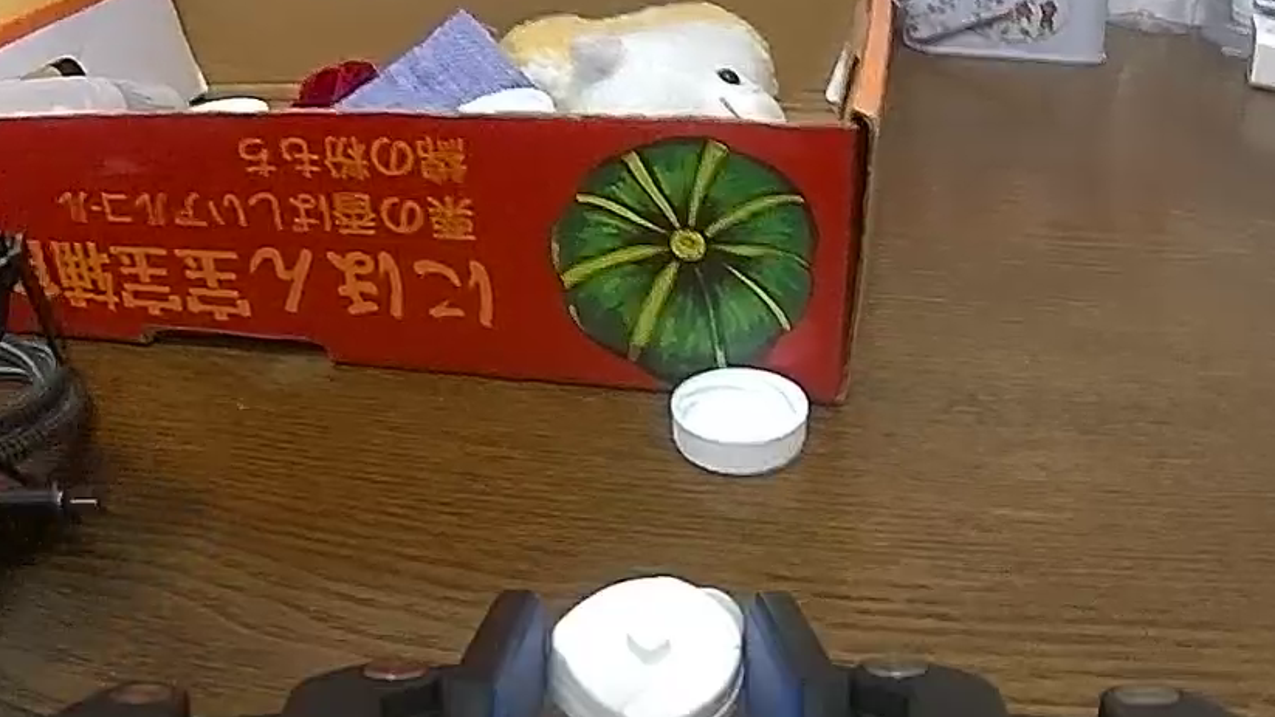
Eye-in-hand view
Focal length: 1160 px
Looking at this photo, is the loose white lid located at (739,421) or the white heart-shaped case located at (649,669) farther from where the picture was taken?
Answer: The loose white lid.
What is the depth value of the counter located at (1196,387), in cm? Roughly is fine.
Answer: 27 centimetres.
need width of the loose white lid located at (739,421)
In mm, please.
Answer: 30 millimetres.
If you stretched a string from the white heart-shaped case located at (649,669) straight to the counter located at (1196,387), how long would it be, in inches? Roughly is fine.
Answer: 8 inches.
